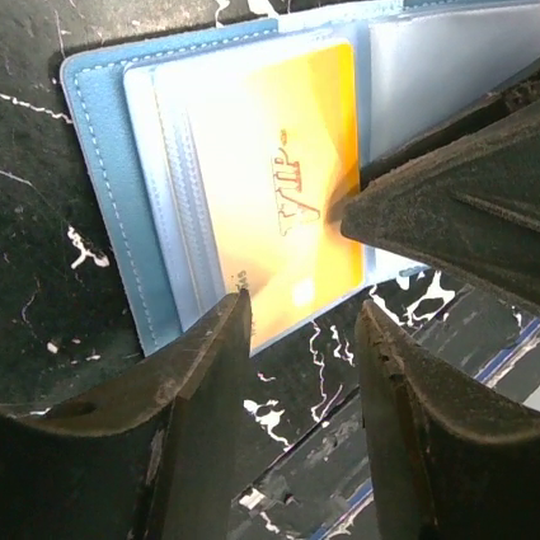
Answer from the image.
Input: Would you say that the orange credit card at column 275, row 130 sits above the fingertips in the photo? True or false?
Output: true
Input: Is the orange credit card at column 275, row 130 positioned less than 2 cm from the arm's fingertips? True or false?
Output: false
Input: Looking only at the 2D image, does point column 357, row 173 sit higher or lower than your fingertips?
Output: higher
